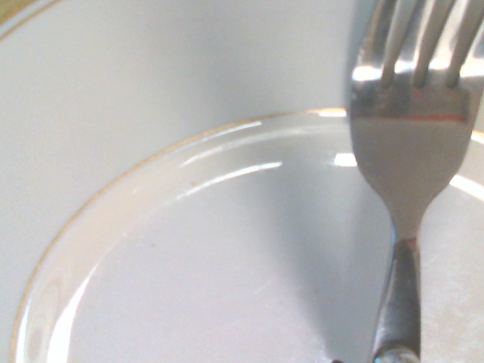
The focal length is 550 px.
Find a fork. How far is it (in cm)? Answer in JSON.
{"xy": [416, 93], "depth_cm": 11.6}
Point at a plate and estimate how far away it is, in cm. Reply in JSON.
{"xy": [166, 34], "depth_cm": 11.1}
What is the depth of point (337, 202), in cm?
13.3
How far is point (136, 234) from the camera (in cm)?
13.8
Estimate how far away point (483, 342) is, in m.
0.142
